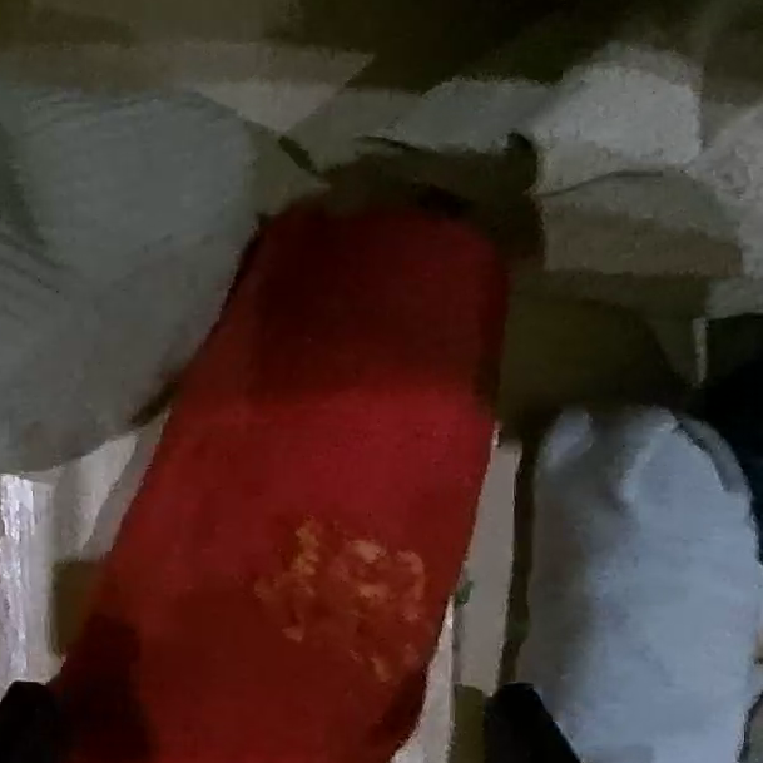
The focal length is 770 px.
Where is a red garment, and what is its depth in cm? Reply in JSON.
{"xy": [243, 673], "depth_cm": 12.9}
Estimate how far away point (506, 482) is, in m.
0.182
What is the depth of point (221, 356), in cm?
14.3
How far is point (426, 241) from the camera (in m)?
0.137
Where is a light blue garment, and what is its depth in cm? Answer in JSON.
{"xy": [647, 589], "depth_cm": 14.0}
